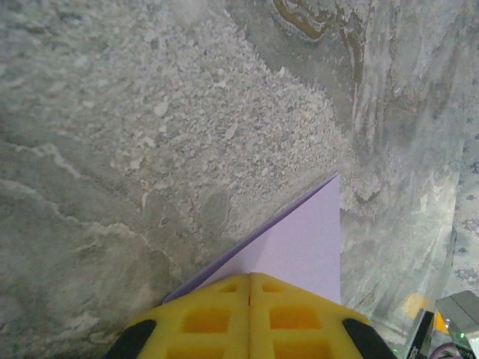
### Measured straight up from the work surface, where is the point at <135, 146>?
Measured up from the work surface, the point at <135, 146> is at 0.0 inches.

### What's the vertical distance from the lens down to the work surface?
The camera is 2.4 inches above the work surface.

